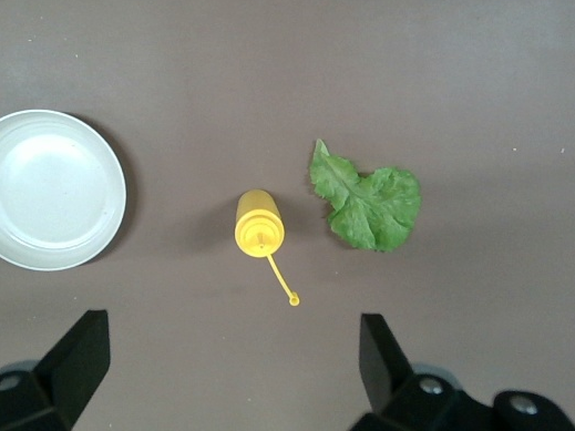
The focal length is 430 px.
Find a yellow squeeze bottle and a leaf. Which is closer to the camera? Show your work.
Yellow squeeze bottle: pixel (259, 232), depth ~ 40.2 cm
Leaf: pixel (376, 206), depth ~ 54.7 cm
Compare the depths: 40.2 < 54.7
Closer: yellow squeeze bottle
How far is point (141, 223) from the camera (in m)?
0.550
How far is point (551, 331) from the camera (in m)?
0.589
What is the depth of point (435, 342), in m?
0.584
